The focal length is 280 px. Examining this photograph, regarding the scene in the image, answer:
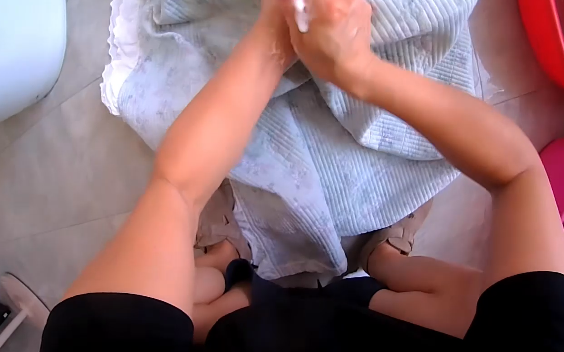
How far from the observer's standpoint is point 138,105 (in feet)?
1.255

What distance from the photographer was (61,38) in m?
0.397

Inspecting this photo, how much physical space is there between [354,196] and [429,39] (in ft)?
1.033

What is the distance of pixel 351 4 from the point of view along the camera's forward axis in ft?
0.619

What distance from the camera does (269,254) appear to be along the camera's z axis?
1.944 feet

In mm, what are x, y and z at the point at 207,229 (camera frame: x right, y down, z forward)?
(-139, 101, 500)

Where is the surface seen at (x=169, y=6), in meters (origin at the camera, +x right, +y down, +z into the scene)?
(-0.157, -0.238, 0.313)

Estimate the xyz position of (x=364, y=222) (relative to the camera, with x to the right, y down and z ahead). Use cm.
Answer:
(15.5, 8.8, 50.4)

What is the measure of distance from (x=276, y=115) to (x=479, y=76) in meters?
0.422

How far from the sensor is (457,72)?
0.396m

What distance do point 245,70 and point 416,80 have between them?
157mm

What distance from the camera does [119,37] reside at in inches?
16.40

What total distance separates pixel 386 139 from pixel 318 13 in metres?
0.327

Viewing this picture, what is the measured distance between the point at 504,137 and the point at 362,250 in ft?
1.407

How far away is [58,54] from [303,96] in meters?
0.534

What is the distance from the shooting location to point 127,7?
39.5cm

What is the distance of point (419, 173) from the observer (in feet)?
1.543

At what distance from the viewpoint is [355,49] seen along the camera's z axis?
21.6 cm
